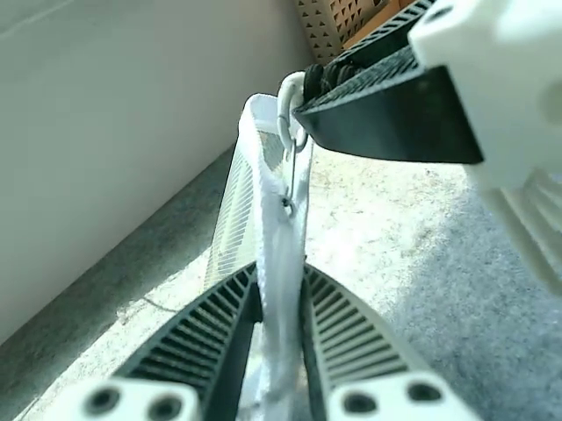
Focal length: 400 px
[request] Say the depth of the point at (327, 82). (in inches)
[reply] 5.6 in
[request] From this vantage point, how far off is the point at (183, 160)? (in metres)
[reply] 0.530 m
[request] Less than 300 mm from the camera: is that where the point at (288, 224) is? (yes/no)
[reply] Yes
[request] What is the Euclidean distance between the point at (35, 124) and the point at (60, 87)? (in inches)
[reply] 1.8 in
